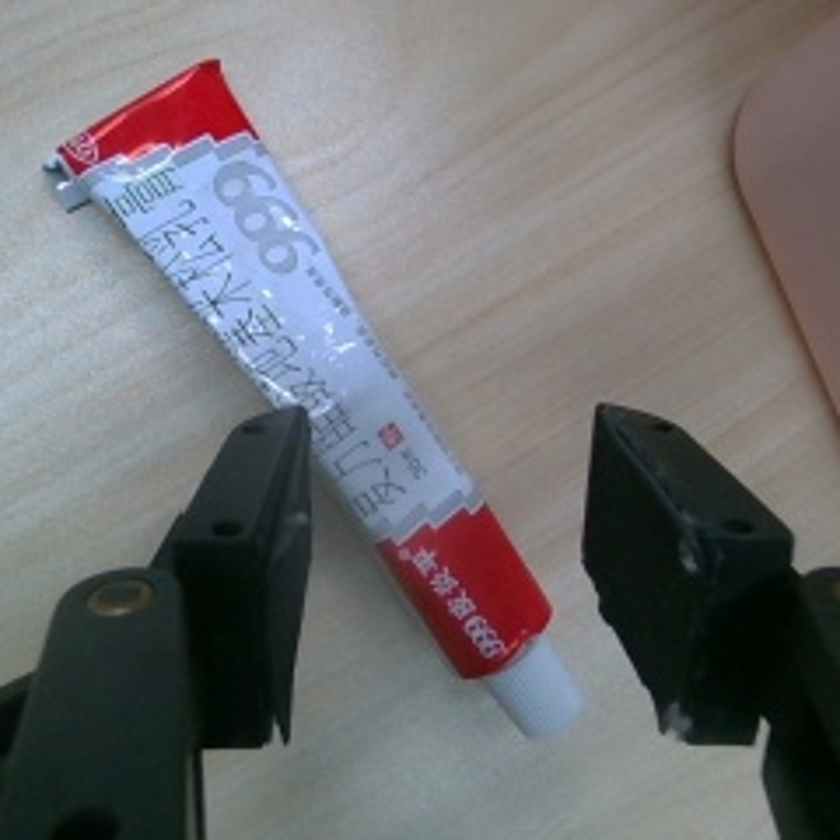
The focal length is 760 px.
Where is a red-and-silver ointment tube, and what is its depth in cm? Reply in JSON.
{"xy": [169, 162], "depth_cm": 12.0}
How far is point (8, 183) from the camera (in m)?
0.124
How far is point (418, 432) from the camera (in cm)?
12.0
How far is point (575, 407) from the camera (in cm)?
15.1
